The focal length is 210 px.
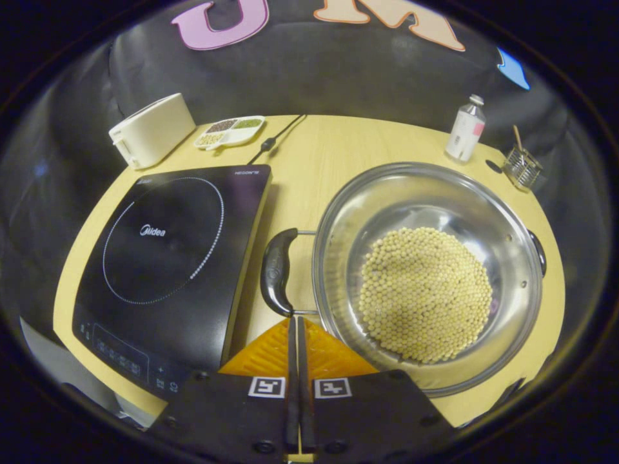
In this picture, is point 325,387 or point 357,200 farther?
point 357,200

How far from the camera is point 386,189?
0.738ft

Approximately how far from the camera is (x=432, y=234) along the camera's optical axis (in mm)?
251

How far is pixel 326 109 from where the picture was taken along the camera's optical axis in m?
0.461

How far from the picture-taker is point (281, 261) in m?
0.159

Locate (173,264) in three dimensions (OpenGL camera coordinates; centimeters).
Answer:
(-14.0, -3.8, -17.8)

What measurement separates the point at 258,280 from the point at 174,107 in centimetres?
52.7

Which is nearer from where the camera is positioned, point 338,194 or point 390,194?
point 338,194

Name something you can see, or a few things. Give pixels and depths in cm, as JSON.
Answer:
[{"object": "yellow table", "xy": [330, 149], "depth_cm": 37.6}, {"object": "black induction cooktop", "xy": [169, 244], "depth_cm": 19.1}]

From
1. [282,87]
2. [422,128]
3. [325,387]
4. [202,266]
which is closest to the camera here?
[325,387]

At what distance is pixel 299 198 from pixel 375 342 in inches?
9.34

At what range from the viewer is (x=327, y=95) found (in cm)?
41.9

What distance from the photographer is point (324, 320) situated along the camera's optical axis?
13.4 cm

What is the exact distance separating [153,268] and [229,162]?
26.7cm

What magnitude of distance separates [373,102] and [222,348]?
616 millimetres

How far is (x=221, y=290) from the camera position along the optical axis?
0.167 meters

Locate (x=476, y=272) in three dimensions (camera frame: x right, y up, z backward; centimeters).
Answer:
(22.6, -5.9, -20.7)

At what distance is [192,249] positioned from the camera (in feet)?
0.619
